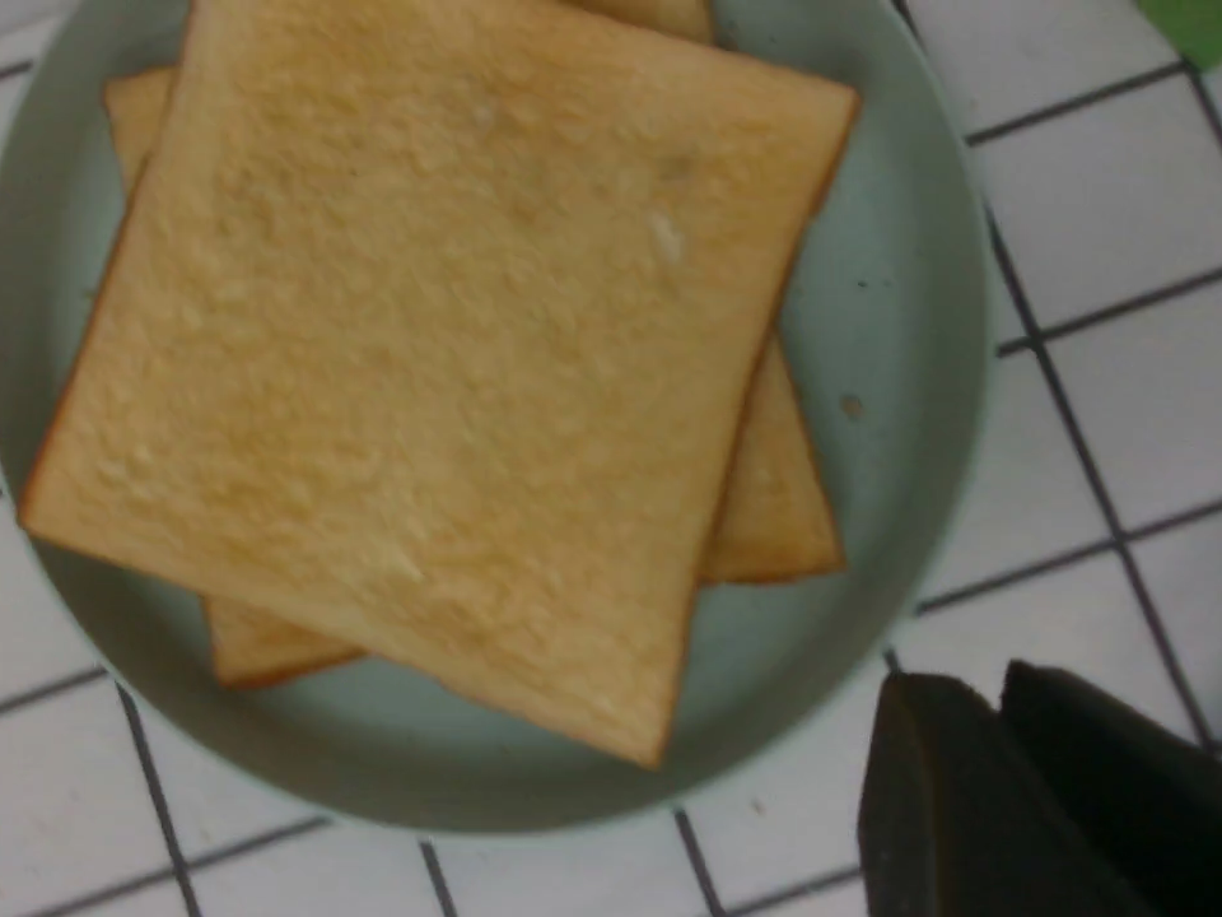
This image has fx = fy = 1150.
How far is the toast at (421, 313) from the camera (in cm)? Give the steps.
Actual size ≈ 12.5 cm
Edge pixels: (128, 211), (737, 424)
Size in the image = √((737 − 128)² + (424 − 211)²) = 645 px
Distance from the camera = focal length × actual size ÷ size in the image = 1150 × 12.5 ÷ 645 = 22.3 cm
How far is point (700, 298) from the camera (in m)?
0.216
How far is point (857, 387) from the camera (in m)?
0.240
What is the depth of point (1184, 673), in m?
0.224
